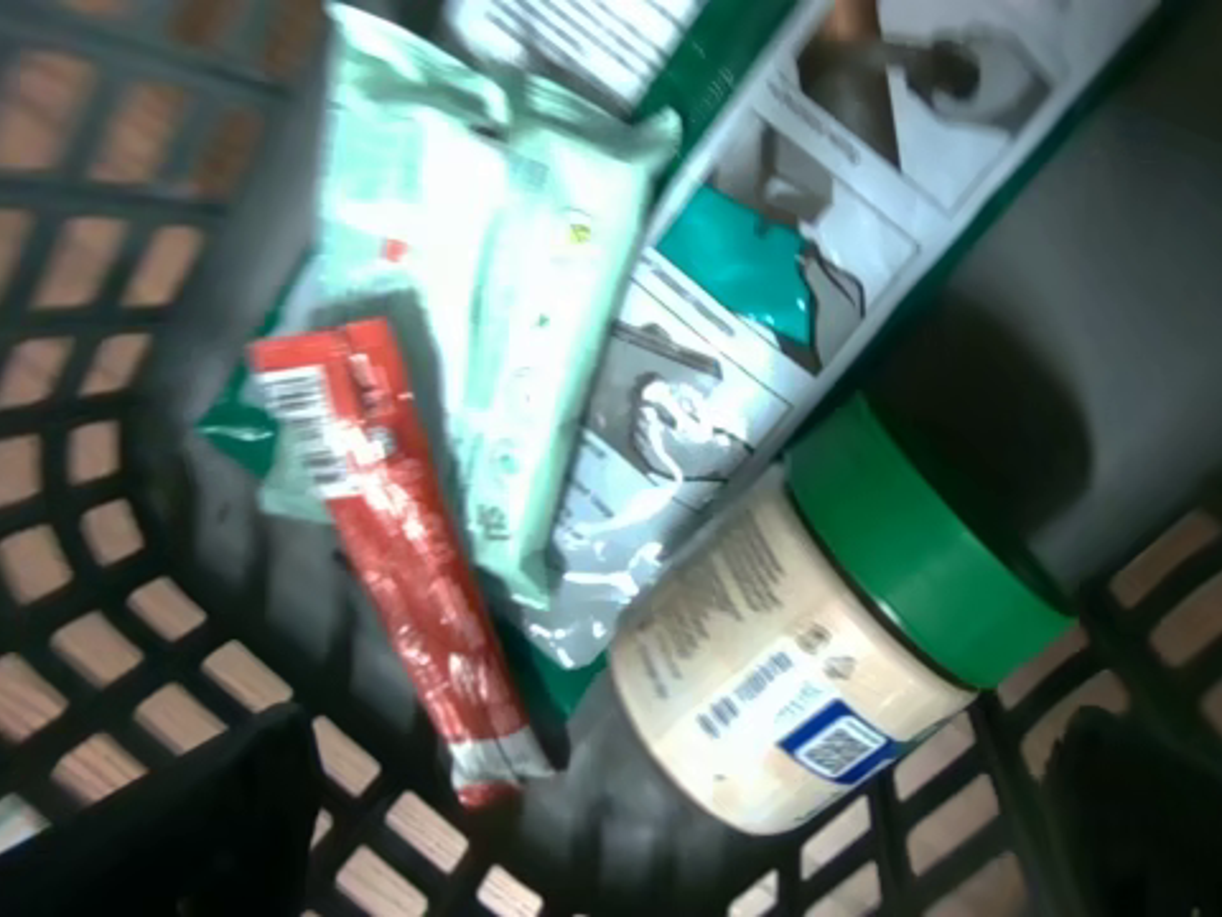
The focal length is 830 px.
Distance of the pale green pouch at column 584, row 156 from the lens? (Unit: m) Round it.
around 0.18m
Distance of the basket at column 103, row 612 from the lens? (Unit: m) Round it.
around 0.23m
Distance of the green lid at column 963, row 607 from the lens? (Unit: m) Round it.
around 0.15m
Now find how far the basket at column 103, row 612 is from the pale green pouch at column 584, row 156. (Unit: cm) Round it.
around 18cm
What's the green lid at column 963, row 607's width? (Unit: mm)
around 22mm
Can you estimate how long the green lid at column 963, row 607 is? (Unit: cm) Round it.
around 6cm
